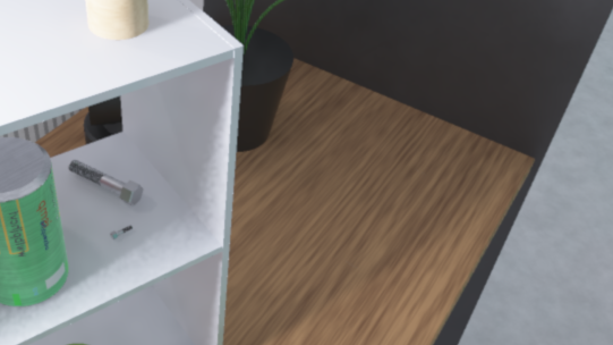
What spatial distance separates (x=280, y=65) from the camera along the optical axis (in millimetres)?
957

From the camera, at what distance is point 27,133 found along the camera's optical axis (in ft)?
3.845

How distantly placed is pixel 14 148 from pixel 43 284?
10.9cm

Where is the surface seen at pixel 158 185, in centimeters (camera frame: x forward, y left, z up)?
(65.8, 13.8, -1.2)

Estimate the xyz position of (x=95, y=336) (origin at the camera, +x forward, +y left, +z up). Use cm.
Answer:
(75.8, 22.7, -17.7)

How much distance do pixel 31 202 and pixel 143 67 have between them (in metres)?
0.122

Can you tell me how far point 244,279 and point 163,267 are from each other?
27.0 centimetres

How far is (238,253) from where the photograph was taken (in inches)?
34.59

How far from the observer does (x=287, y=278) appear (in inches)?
33.83

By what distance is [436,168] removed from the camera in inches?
41.05

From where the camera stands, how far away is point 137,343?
2.489 feet

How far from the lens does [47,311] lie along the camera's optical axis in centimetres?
54.2

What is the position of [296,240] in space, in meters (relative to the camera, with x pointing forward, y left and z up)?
(0.907, 0.013, -0.085)

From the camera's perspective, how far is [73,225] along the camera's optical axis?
0.609 m

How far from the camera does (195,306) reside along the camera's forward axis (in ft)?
2.372
